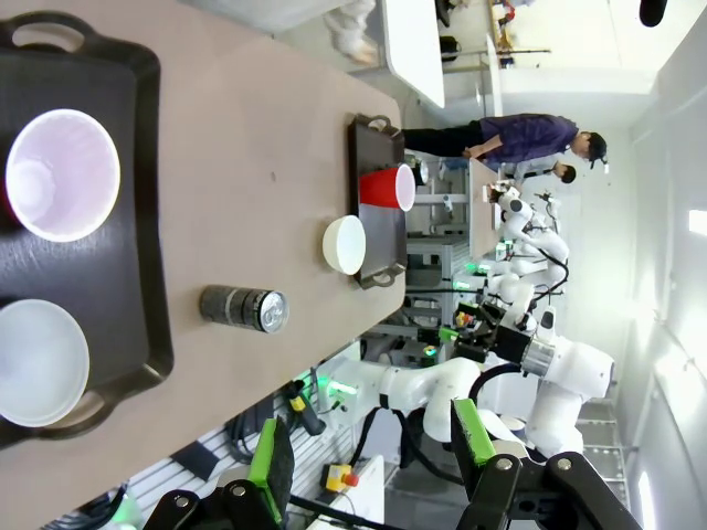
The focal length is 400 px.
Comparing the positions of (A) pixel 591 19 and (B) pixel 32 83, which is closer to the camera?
(B) pixel 32 83

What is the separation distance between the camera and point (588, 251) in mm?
4666

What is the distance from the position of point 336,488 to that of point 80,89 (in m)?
1.418

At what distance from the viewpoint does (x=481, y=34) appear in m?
4.487

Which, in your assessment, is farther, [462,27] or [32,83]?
[462,27]

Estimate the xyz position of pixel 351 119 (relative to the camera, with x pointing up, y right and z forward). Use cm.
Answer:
(38.4, 1.8, 95.0)

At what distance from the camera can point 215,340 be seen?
1.972 ft

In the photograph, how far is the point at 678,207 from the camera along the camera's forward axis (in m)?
3.180

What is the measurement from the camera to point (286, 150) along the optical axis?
2.396 feet

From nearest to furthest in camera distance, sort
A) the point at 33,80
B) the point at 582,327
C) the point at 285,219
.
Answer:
1. the point at 33,80
2. the point at 285,219
3. the point at 582,327

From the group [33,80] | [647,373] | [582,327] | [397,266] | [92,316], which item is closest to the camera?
[33,80]

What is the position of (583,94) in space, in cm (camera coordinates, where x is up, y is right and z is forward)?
(225.2, 300.2, 405.8)

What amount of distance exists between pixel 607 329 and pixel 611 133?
2687mm

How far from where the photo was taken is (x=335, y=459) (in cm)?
141.3

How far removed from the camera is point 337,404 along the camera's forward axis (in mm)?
1283

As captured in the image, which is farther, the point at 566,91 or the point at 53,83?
the point at 566,91

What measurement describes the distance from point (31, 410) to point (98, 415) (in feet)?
0.328

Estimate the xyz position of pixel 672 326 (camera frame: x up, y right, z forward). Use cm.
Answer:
(-56.1, 349.2, 323.4)

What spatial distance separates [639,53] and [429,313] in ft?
14.076

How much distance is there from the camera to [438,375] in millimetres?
1169

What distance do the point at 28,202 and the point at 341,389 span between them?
1094 mm

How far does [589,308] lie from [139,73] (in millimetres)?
5671

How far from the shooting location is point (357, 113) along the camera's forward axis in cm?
97.2
